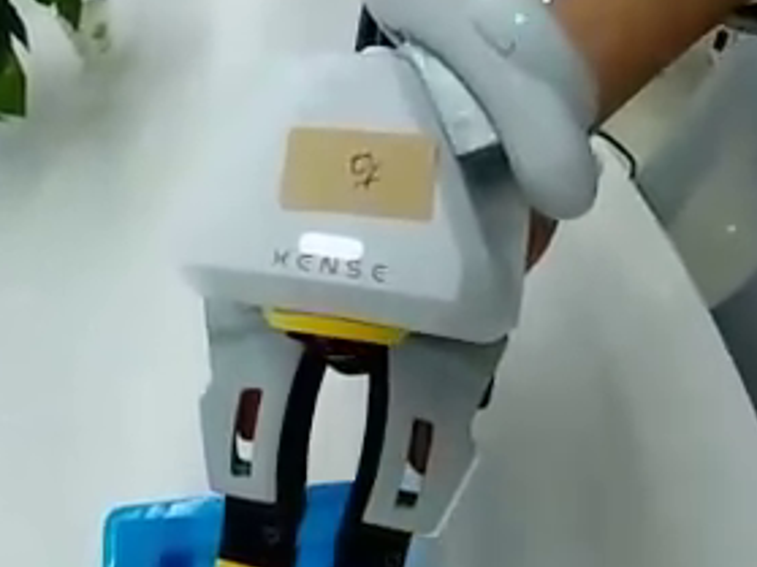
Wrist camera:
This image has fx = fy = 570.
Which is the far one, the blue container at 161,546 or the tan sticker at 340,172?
blue container

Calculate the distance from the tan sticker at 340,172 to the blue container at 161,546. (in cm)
22.5

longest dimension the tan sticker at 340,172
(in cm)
2.6

